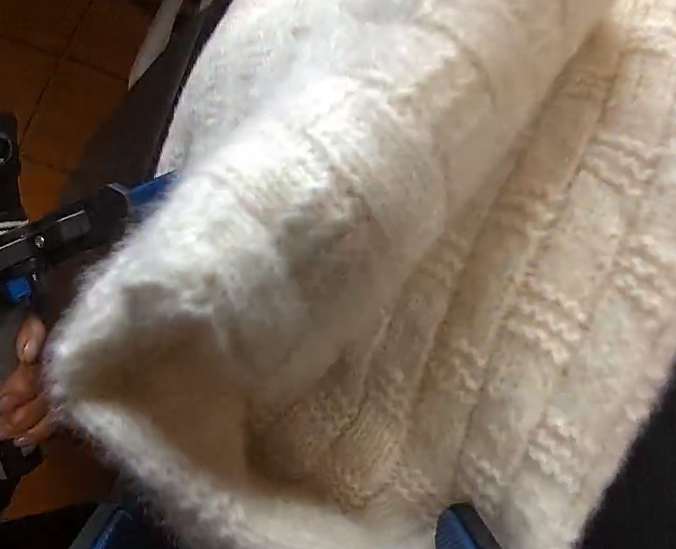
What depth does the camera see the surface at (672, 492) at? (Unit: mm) 129 mm
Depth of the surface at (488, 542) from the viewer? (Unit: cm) 8.9 cm
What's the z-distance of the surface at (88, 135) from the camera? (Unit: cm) 139.5 cm
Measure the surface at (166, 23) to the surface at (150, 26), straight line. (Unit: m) 0.081 m
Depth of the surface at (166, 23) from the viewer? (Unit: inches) 59.3 in
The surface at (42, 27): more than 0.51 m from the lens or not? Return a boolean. true
